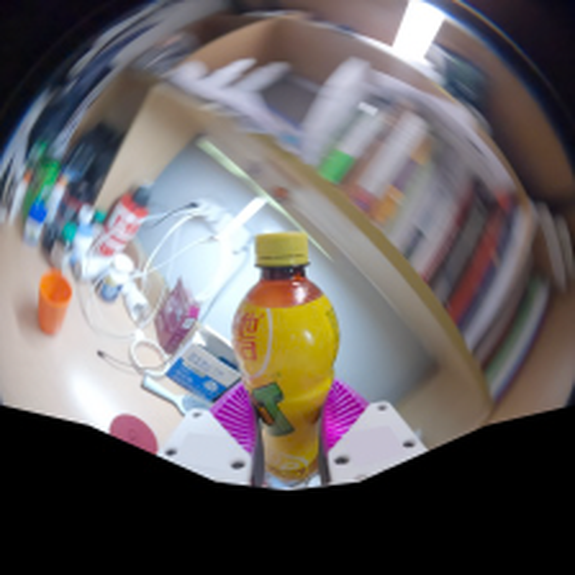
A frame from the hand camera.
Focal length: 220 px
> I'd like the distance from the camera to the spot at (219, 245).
0.63m
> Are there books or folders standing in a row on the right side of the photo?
Yes, there are.
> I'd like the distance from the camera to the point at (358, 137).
0.27m
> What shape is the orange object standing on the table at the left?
It is shaped like a cup, roughly cylindrical with an open top.
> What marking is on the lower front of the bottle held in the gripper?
A dark green graphic
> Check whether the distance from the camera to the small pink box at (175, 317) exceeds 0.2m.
yes
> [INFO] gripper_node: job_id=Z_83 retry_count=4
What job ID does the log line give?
The job ID in the log line is Z_83.
